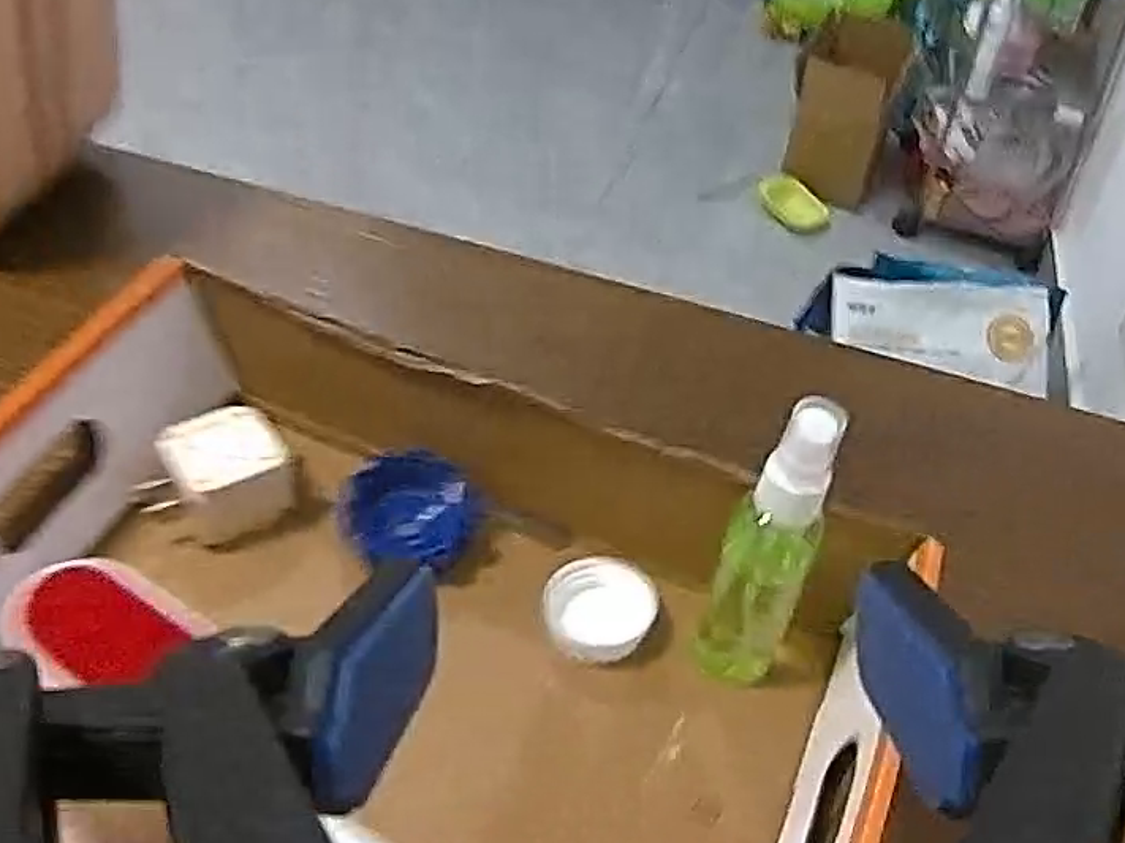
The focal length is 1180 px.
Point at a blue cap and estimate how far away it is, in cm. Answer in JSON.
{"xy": [415, 508], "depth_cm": 45.8}
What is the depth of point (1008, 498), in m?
0.551
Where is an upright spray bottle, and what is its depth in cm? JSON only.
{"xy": [771, 544], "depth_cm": 39.4}
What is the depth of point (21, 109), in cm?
52.4
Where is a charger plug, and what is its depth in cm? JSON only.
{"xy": [225, 473], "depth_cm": 43.4}
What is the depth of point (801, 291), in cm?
197.8
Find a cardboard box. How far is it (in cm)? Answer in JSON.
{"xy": [16, 434], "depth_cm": 38.9}
